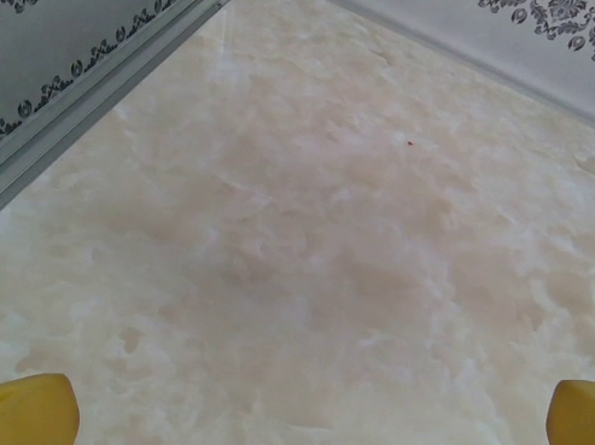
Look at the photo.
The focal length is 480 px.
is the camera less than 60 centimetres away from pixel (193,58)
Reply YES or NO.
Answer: YES
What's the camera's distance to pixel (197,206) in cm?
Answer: 31.1 centimetres.
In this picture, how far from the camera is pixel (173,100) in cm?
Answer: I'd estimate 35.8 centimetres.
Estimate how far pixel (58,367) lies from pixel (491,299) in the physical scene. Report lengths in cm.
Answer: Around 26.5 centimetres, point to point.
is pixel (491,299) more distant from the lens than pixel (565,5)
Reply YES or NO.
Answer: NO
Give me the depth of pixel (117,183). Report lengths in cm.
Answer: Roughly 30.9 centimetres from the viewpoint.
